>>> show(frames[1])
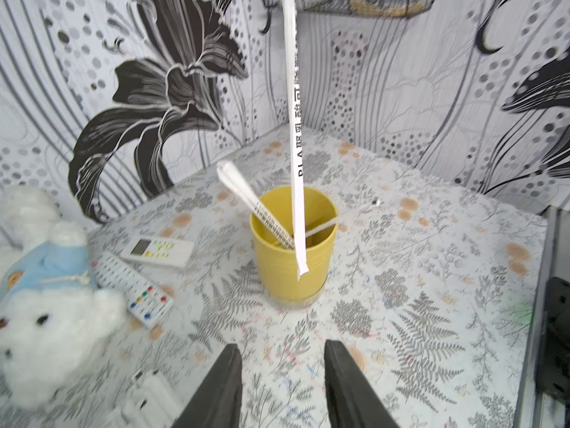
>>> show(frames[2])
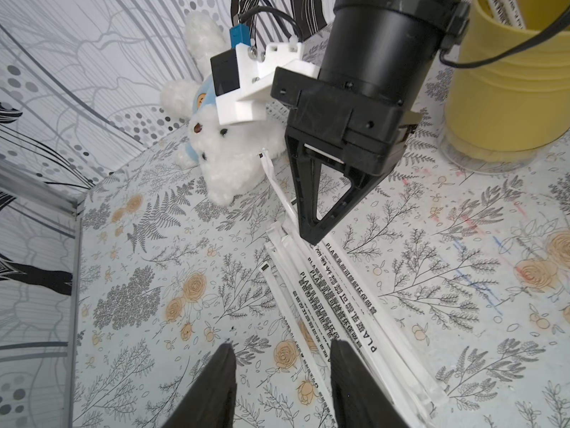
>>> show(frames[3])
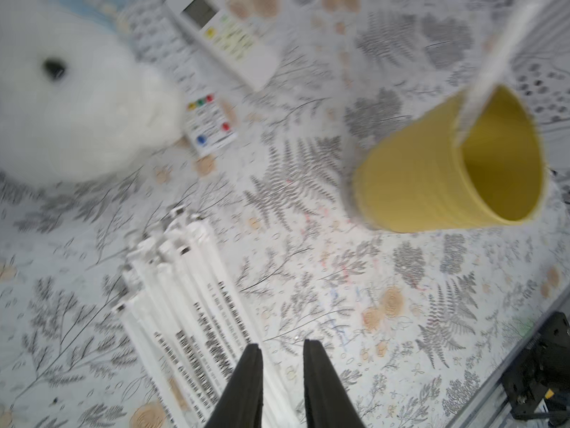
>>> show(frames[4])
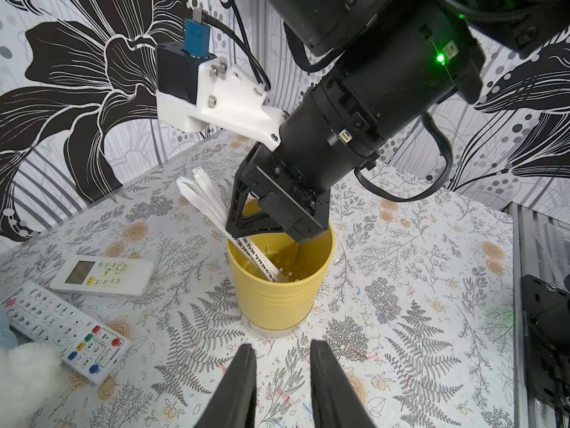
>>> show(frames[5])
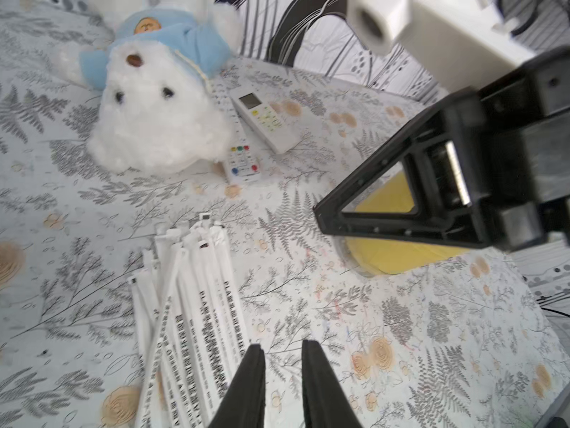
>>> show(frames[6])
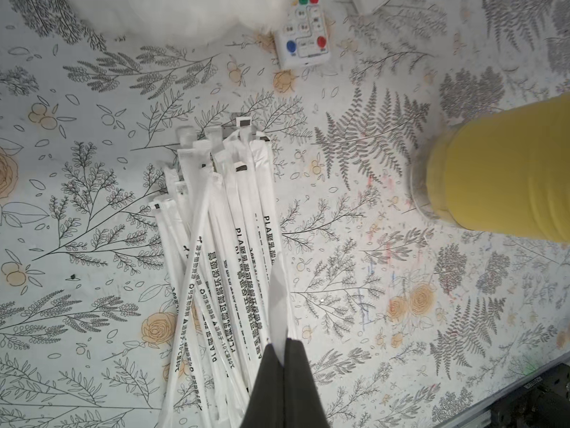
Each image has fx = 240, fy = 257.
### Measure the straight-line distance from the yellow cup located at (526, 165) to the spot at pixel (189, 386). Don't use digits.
three hundred twenty-five millimetres

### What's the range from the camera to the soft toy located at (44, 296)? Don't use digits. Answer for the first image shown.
two hundred ninety-nine millimetres

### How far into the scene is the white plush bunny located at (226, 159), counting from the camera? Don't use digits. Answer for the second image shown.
three hundred nineteen millimetres

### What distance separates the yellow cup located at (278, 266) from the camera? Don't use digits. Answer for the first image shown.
two hundred ninety-eight millimetres

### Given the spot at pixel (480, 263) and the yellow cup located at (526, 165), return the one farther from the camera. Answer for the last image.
the spot at pixel (480, 263)

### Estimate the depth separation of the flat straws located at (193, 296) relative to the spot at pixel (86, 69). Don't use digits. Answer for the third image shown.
seventy-five millimetres

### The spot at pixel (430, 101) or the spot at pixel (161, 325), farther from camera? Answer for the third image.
the spot at pixel (430, 101)

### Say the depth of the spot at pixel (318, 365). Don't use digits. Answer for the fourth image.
seventy-nine millimetres

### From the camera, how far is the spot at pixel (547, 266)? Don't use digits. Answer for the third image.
four hundred sixty-six millimetres

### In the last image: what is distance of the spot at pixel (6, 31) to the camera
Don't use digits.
one hundred fifty-eight millimetres

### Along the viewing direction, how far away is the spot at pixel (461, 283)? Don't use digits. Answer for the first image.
four hundred eighteen millimetres

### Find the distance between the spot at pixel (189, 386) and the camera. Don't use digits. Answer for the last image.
two hundred sixteen millimetres

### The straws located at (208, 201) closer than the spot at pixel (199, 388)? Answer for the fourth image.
yes

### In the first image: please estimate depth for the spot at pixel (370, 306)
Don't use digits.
three hundred ninety millimetres

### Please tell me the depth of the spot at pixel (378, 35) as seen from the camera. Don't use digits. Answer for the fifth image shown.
one hundred thirty-one millimetres

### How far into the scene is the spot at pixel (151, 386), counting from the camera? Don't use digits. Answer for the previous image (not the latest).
two hundred twelve millimetres

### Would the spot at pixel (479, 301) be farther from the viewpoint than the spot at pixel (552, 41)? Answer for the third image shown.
no

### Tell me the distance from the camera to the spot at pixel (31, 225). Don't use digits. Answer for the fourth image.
four hundred thirteen millimetres

